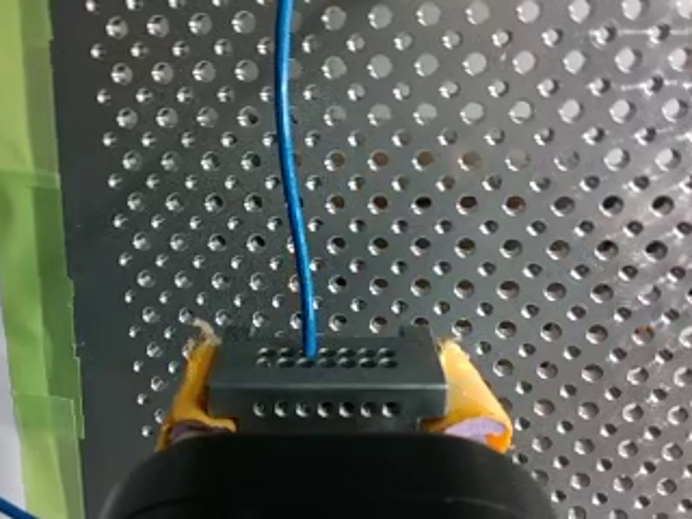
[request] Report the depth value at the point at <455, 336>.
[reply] It's 31.7 cm away.
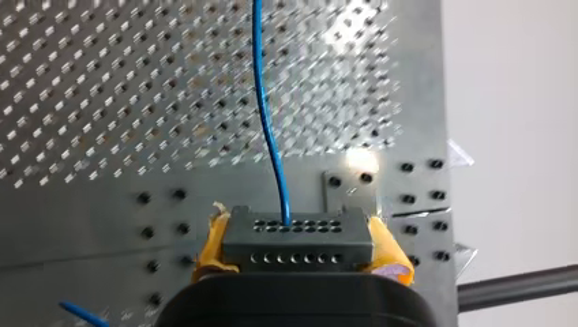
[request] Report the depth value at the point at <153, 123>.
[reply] It's 35.4 cm away.
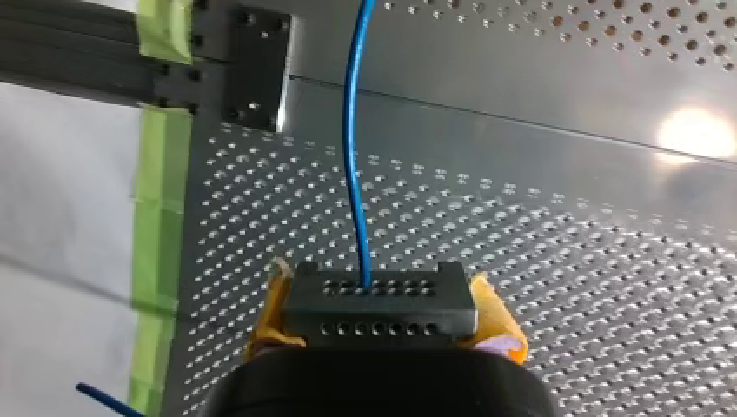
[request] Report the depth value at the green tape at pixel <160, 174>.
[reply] It's 50.2 cm away.
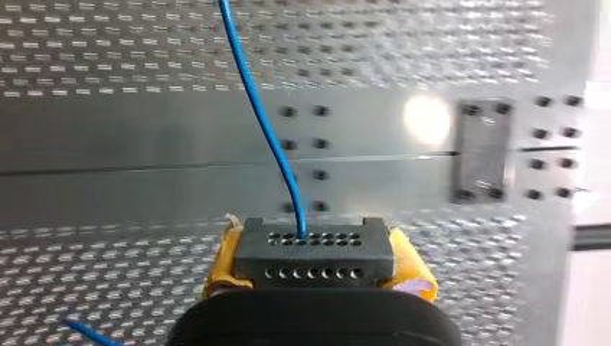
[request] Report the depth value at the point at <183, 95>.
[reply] It's 38.5 cm away.
